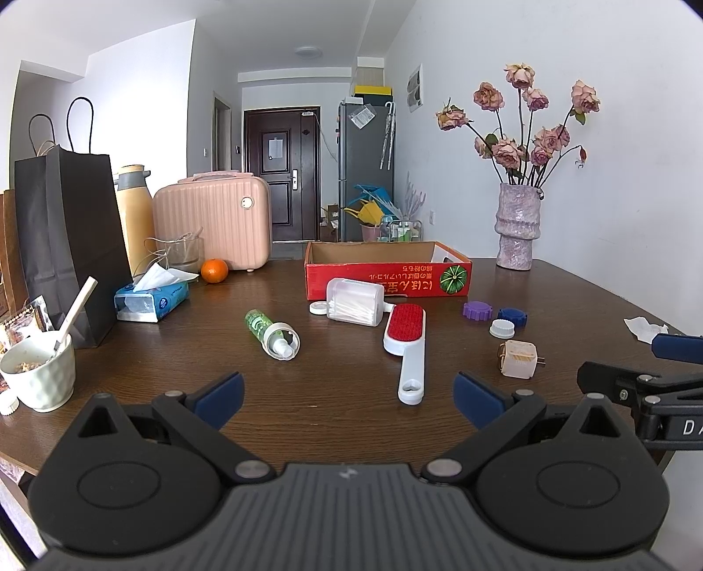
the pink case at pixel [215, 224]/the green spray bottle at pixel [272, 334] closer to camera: The green spray bottle
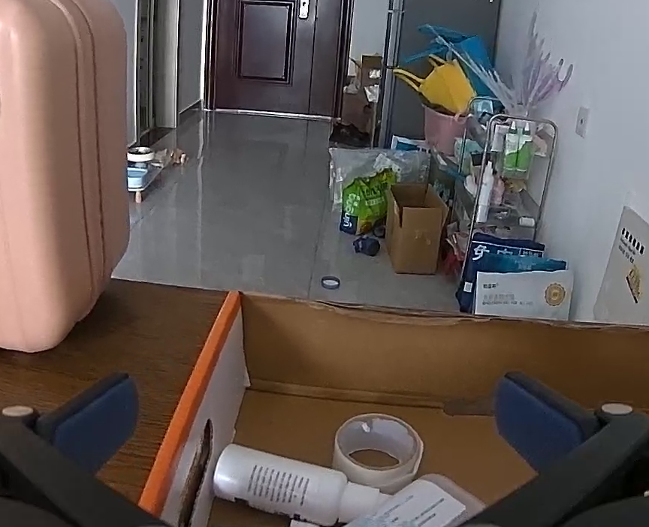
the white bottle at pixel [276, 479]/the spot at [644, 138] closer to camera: The white bottle at pixel [276, 479]
